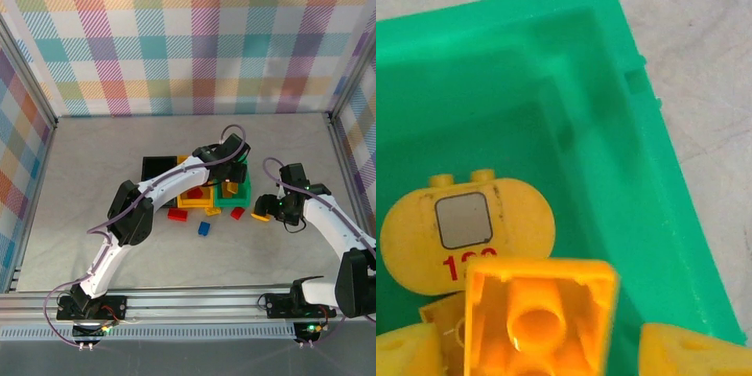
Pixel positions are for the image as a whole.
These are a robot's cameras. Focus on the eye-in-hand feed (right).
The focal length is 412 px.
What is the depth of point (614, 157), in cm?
13.7
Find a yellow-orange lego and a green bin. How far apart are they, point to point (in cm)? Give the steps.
Yellow-orange lego: at (538, 352), depth ≈ 9.3 cm
Green bin: at (648, 211), depth ≈ 12.7 cm
Gap in the image plane ≈ 4.6 cm
Depth gap = 12.7 − 9.3 = 3.4 cm
Distance = √(gap in the image plane² + depth gap²) = √(4.6² + 3.4²) = 5.7 cm
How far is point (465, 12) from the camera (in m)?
0.114
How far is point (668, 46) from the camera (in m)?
0.212
